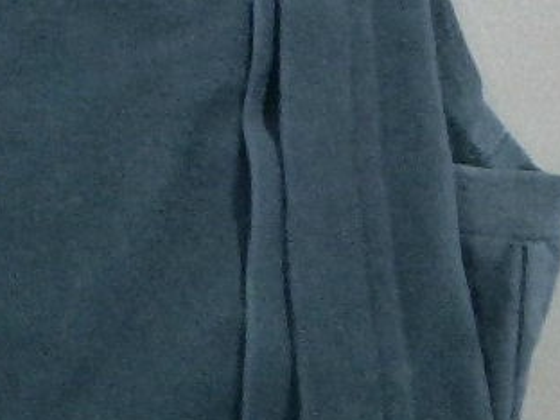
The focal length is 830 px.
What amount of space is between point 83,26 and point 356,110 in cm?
5.7

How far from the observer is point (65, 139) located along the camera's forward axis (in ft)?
0.51

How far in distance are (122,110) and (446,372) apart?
0.270 feet

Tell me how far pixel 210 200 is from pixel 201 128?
0.048 ft

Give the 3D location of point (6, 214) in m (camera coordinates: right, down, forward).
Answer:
(-0.048, 0.001, 0.150)

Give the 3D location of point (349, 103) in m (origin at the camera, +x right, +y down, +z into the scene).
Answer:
(0.014, -0.022, 0.172)

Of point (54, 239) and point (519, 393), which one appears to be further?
point (519, 393)

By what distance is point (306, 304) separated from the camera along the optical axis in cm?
16.1

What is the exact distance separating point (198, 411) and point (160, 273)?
2.6 centimetres

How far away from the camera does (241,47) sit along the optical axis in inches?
6.80

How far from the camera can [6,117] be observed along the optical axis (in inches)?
6.03

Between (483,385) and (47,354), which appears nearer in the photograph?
(47,354)

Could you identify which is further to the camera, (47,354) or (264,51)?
(264,51)

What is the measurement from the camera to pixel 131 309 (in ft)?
0.50

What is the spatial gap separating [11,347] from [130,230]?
0.03 meters

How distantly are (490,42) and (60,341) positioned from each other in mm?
123

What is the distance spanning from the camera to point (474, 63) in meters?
0.19

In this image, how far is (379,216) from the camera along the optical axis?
169mm

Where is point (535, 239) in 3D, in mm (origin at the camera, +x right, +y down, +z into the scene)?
(57, 7, 183)

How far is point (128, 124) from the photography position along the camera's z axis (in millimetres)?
160

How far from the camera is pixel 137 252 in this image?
155 millimetres
